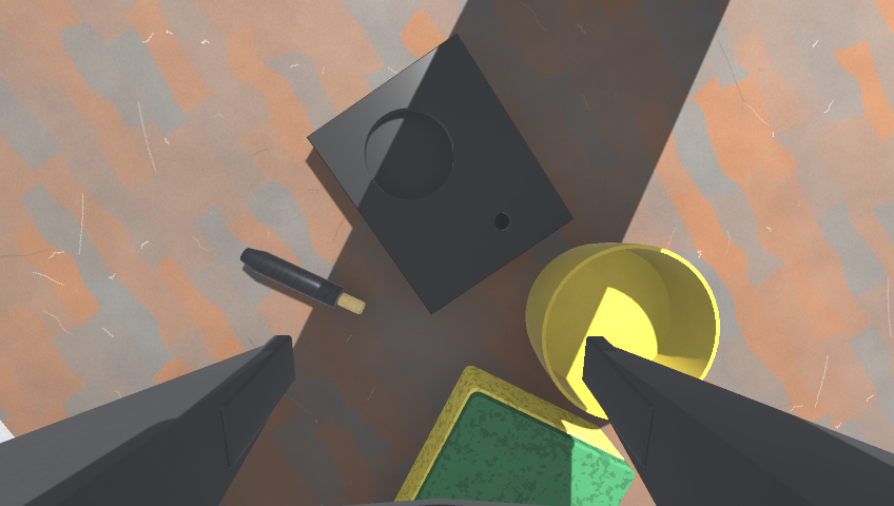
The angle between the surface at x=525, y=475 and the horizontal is 0 deg.
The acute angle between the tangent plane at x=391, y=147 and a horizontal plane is 0 deg.
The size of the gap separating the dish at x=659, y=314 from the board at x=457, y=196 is 1.1 cm.
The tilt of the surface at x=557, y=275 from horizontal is 89 deg.
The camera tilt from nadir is 6 deg.
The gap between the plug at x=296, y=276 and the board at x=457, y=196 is 2.1 cm.
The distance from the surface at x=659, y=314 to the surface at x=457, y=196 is 10.0 cm.
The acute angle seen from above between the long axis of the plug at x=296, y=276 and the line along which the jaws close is 26 deg.
